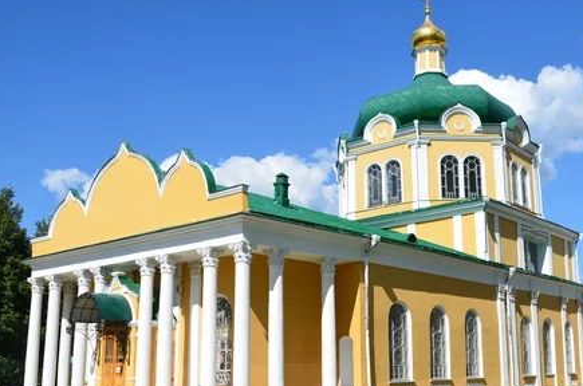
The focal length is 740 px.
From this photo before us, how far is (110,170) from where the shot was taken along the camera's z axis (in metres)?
22.1

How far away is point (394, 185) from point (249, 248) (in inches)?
519

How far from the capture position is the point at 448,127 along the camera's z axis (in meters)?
29.1

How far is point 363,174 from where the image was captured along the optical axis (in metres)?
30.5

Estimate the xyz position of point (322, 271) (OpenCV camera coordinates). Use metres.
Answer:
(0.84, 2.12, 19.95)

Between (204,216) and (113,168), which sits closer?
(204,216)

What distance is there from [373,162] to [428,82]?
4.66 m

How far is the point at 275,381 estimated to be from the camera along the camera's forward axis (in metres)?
17.6

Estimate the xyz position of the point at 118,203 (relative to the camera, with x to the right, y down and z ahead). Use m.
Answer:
(-4.94, 0.29, 21.46)

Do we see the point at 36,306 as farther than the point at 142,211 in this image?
Yes

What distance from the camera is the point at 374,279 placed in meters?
20.8

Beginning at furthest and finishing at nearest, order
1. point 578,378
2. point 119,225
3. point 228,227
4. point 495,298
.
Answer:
1. point 578,378
2. point 495,298
3. point 119,225
4. point 228,227

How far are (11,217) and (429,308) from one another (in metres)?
16.6

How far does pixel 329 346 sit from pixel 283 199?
15.9ft

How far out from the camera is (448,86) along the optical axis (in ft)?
100

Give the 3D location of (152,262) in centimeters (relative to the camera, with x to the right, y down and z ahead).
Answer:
(-369, 183, 1985)

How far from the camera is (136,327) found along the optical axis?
21.5 m

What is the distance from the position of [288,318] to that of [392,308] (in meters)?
3.32

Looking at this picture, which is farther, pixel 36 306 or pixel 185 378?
pixel 36 306

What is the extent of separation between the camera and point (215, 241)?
709 inches

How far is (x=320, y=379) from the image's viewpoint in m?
20.6

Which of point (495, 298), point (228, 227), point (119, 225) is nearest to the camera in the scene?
point (228, 227)

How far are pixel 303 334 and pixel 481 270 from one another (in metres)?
8.03
